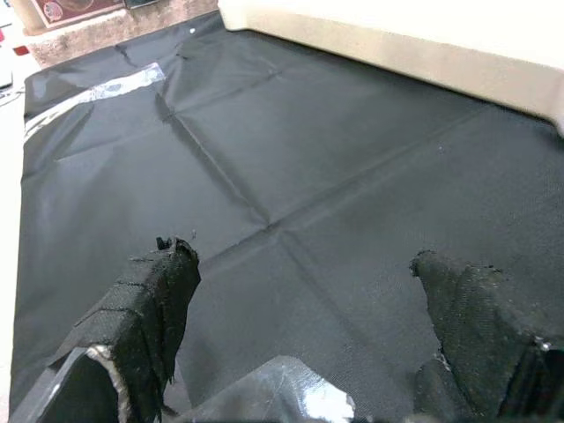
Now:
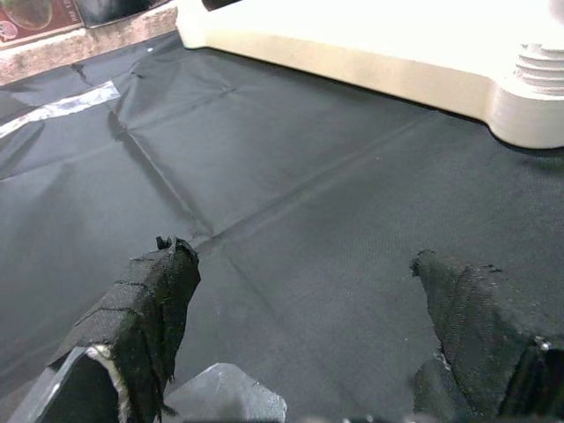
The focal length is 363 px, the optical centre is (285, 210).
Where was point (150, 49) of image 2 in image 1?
[192, 30]
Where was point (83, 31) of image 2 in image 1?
[123, 11]
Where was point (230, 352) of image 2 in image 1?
[290, 342]
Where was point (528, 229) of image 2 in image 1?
out of view
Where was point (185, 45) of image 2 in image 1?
[226, 27]
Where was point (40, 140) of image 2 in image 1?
[91, 121]
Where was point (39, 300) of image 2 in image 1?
[101, 279]
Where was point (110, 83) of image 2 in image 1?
[155, 64]
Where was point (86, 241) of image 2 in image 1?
[142, 223]
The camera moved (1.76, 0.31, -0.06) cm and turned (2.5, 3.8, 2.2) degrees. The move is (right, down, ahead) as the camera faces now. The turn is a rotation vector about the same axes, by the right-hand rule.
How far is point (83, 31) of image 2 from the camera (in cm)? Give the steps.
Same point in image 1: (123, 11)
Lens distortion: small
Corrected for the turn = (123, 11) rotated by (-2.5, -3.8, -2.2) degrees = (90, 32)
Parallax in x = 90 - 83 = 7 px, too small to triangulate
Depth by eye ~ 81.0 cm
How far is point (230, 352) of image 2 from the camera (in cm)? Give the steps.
Same point in image 1: (290, 342)
Lens distortion: small
Corrected for the turn = (290, 342) rotated by (-2.5, -3.8, -2.2) degrees = (271, 361)
Parallax in x = 271 - 230 = 41 px
Pixels from centre = 271 - 285 = -14 px
Depth = (focal length * move right - pixels from centre * move ahead) / parallax = (363 * 1.76 - (-14) * (-0.06)) / 41 = (638.88 - 0.84) / 41 = 638.04 / 41 = 15.6 cm
